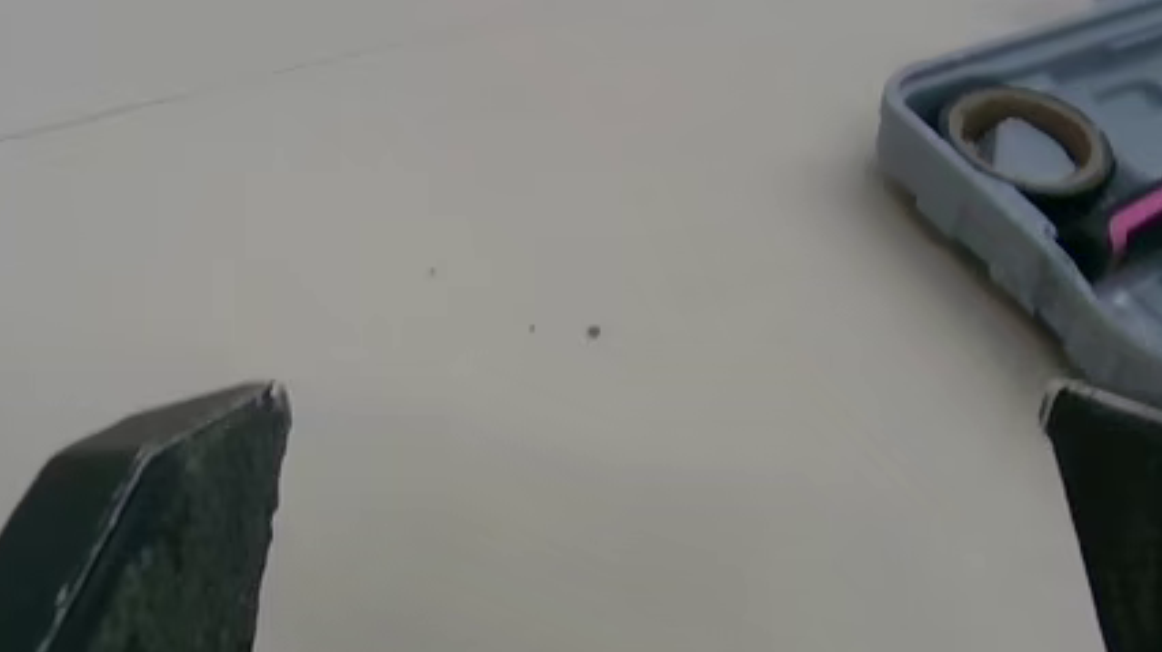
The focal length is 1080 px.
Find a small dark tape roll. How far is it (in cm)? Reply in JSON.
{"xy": [988, 107], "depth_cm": 27.1}
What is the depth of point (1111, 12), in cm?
29.4
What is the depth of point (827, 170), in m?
0.287
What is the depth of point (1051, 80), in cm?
29.0
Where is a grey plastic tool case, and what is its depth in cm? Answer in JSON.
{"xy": [1146, 61], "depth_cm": 29.9}
